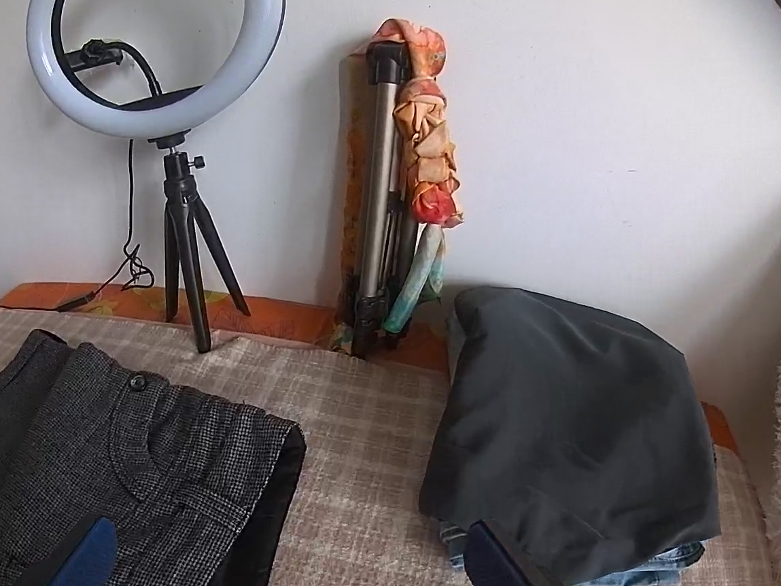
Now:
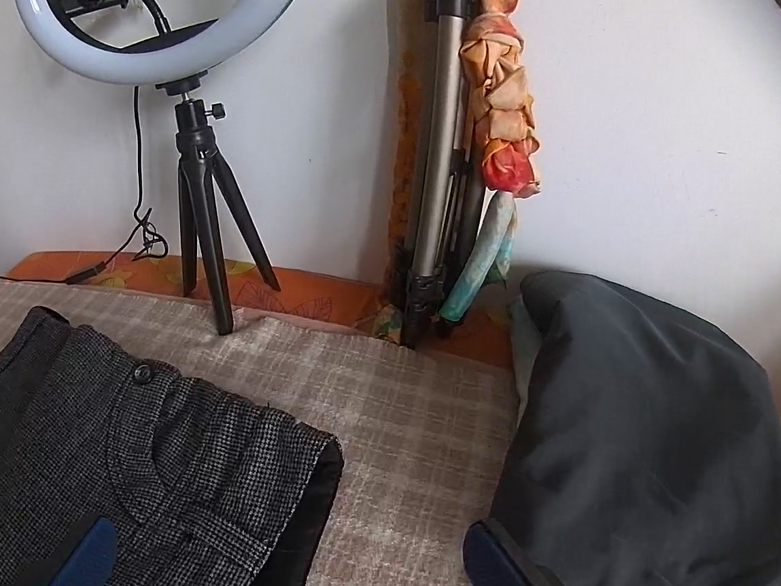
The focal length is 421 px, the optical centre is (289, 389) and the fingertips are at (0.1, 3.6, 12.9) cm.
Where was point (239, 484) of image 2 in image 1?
[222, 464]
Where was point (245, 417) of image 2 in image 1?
[225, 412]
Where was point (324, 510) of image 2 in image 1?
[292, 484]
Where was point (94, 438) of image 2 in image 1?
[97, 436]
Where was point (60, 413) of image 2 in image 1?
[68, 415]
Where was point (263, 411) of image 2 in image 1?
[239, 407]
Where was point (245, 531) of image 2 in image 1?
[228, 499]
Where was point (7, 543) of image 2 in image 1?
[24, 521]
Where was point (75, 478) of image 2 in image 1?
[82, 467]
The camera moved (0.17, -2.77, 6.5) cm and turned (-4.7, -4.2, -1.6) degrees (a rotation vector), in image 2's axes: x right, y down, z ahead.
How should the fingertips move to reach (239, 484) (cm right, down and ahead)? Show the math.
Same point in image 1: (222, 464)
Lens distortion: small
Corrected for the turn = (222, 464) rotated by (4.7, 4.2, 1.6) degrees = (252, 427)
Disparity in y = 427 - 484 = -57 px
Pixels from centre = 427 - 389 = 38 px
Depth = (focal length * move down - pixels from centre * move ahead) / disparity = (421 * (-2.77) - 38 * 6.5) / (-57) = (-1166.17 - 247) / (-57) = -1413.17 / (-57) = 24.8 cm
Right of the camera = (x - centre x) * depth / focal length = (239 - 289) * 24.8 / 421 = -2.9 cm
Down from the camera = (y - centre y) * depth / focal length = (484 - 389) * 24.8 / 421 = 5.6 cm
From the fingertips = (right, down, depth) - fingertips = (-2.9, 5.6, 24.8) - (0.1, 3.6, 12.9) = (-3.0, 2.0, 11.9) cm
Between the fingers? no
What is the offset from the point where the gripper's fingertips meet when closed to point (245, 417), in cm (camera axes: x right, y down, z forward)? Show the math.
Same point in image 1: (225, 412)
Lens distortion: small
Corrected for the turn = (225, 412) rotated by (4.7, 4.2, 1.6) degrees = (256, 376)
Disparity in y = 376 - 417 = -41 px
Pixels from centre = 376 - 389 = -13 px
Depth = (focal length * move down - pixels from centre * move ahead) / disparity = (421 * (-2.77) - (-13) * 6.5) / (-41) = (-1166.17 - (-84.5)) / (-41) = -1081.67 / (-41) = 26.4 cm
Right of the camera = (x - centre x) * depth / focal length = (245 - 289) * 26.4 / 421 = -2.8 cm
Down from the camera = (y - centre y) * depth / focal length = (417 - 389) * 26.4 / 421 = 1.8 cm
From the fingertips = (right, down, depth) - fingertips = (-2.8, 1.8, 26.4) - (0.1, 3.6, 12.9) = (-2.9, -1.8, 13.5) cm
Between the fingers? no
